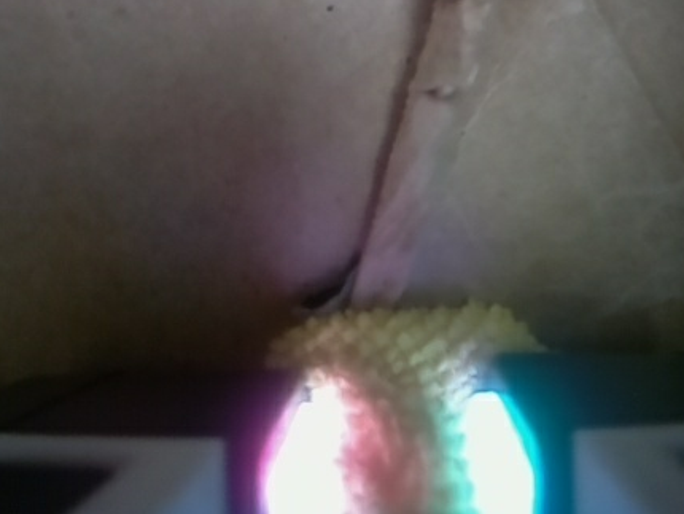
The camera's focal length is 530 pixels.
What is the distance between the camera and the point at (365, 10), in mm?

52 mm

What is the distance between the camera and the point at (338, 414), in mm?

64 mm

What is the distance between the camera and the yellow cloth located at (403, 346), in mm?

63 mm

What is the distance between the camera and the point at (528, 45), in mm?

55 mm

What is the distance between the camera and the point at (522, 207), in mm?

61 mm

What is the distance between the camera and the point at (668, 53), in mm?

56 mm

